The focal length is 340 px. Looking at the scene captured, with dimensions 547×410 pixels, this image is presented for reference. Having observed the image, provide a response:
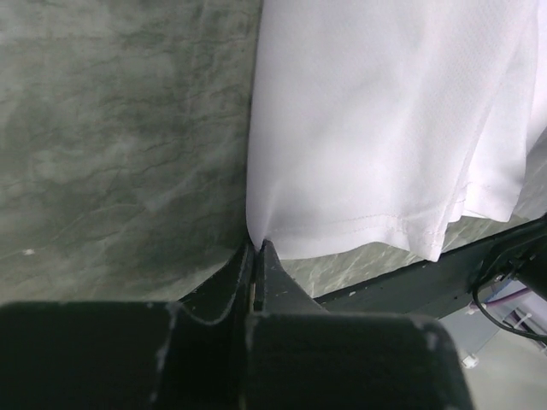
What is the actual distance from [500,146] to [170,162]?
0.192 metres

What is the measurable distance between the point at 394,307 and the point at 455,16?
0.772 feet

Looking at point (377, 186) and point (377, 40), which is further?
point (377, 186)

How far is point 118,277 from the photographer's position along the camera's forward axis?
0.418 feet

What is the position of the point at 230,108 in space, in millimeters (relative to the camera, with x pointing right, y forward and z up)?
(-14, 108, 32)

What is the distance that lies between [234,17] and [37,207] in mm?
79

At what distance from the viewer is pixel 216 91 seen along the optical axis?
0.337ft

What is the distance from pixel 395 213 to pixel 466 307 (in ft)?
1.078

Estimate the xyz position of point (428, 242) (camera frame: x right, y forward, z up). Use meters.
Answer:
(0.088, 0.187, -0.020)

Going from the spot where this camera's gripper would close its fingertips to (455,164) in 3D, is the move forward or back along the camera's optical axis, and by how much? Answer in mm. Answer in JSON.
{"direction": "forward", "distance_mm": 19}

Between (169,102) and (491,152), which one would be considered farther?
(491,152)

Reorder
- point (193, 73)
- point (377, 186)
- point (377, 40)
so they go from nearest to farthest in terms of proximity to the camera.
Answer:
point (193, 73), point (377, 40), point (377, 186)

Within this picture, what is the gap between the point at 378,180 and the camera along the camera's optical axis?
16.2 centimetres

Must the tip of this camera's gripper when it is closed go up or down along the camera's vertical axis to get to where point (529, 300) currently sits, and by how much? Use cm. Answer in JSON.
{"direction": "down", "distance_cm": 16.3}

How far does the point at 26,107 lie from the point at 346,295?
8.23 inches

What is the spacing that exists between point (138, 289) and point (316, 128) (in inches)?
3.78

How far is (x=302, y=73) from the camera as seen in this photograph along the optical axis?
0.111 metres

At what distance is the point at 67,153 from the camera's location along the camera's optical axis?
92 millimetres

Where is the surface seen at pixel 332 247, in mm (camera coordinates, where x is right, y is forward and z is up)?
(32, 175, -21)

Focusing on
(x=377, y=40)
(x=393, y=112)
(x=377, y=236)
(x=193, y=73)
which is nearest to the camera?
(x=193, y=73)

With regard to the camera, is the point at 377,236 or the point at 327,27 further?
the point at 377,236

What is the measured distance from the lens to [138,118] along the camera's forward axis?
96 millimetres

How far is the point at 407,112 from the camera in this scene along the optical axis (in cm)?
14.6

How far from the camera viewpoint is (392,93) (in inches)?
5.32

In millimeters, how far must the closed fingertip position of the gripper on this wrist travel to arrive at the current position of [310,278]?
61

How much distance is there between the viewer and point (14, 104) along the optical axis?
80mm

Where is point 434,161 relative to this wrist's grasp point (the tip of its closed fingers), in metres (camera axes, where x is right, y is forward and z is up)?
(0.088, 0.018, 0.041)
